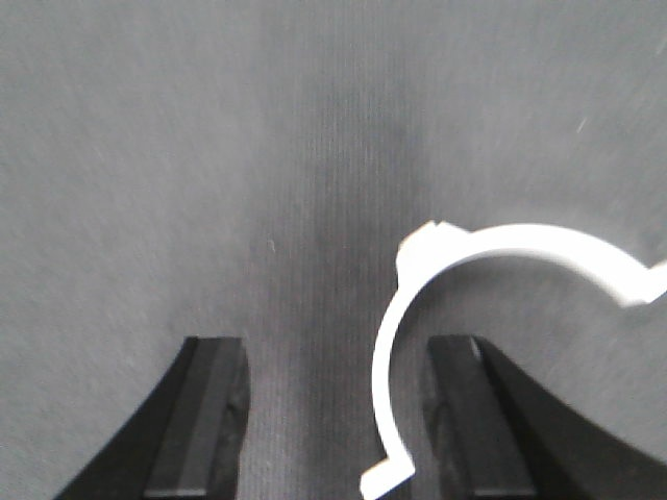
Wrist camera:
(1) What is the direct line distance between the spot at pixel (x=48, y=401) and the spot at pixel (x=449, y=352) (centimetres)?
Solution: I get 19.3 centimeters.
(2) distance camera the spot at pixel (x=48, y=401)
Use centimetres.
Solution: It's 22.2 centimeters away.
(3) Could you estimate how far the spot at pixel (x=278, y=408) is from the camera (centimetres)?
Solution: Approximately 21.3 centimeters.
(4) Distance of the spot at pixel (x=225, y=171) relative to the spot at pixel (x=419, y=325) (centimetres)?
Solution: It comes to 11.1 centimeters.
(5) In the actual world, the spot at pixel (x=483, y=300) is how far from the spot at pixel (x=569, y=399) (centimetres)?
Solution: My estimate is 4.9 centimeters.
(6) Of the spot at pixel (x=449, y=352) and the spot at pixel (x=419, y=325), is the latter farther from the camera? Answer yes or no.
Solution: yes
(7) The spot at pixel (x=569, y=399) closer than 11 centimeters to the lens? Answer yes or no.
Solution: no
